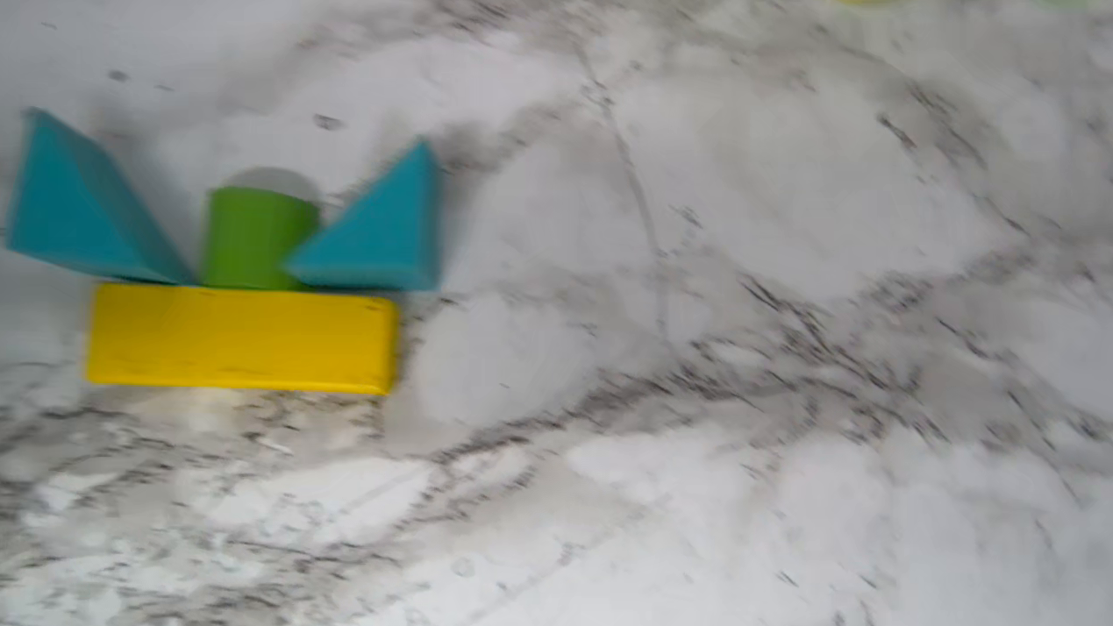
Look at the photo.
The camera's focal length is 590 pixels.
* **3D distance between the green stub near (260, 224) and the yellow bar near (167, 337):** 4cm
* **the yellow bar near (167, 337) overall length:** 9cm
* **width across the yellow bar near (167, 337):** 3cm
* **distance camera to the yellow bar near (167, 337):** 19cm
